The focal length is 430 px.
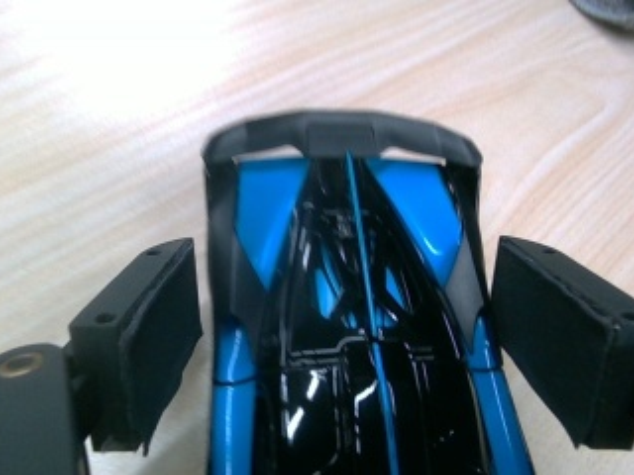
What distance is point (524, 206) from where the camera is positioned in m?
0.15

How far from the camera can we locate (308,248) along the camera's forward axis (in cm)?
8.1

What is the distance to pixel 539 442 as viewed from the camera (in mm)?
112

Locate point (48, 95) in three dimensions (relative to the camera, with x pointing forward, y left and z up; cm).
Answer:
(14.3, 9.2, 4.8)

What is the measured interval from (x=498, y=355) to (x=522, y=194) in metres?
0.09

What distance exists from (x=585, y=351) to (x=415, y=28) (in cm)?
16.3

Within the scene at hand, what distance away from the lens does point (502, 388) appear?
77 millimetres

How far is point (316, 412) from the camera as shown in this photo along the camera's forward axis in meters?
0.07

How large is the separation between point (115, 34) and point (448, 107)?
0.429ft

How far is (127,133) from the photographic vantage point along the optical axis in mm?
140

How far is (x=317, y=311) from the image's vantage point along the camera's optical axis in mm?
76

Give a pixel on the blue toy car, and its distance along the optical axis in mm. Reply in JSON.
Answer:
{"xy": [349, 297], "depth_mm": 78}

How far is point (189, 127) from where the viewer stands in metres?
0.14

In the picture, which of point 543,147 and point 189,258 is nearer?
point 189,258

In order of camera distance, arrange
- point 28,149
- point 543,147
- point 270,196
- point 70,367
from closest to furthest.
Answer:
point 70,367, point 270,196, point 28,149, point 543,147

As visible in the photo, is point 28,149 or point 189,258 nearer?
point 189,258

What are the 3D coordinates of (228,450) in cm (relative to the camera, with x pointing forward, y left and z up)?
(6.8, 1.4, -3.4)

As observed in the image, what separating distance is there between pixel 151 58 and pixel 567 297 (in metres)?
0.15
